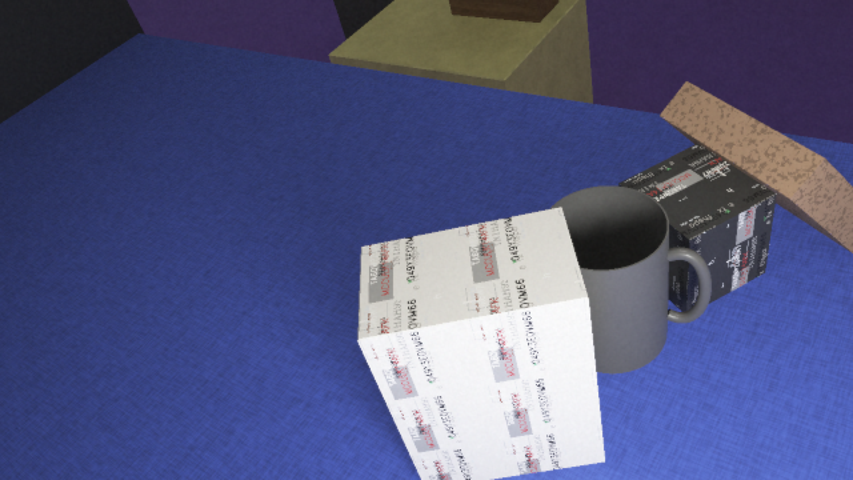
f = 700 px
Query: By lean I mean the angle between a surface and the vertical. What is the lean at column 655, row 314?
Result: Approx. 0°
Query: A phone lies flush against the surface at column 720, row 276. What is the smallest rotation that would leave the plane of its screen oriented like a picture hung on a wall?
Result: Approx. 0°
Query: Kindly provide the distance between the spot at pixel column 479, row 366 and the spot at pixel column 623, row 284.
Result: Approx. 14.3 centimeters
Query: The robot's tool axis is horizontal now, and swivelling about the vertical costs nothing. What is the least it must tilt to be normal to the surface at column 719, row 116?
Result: Approx. 52°
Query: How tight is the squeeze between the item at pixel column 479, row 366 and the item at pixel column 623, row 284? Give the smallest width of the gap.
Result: Approx. 0.5 centimeters
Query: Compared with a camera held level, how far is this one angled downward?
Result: Approx. 41°
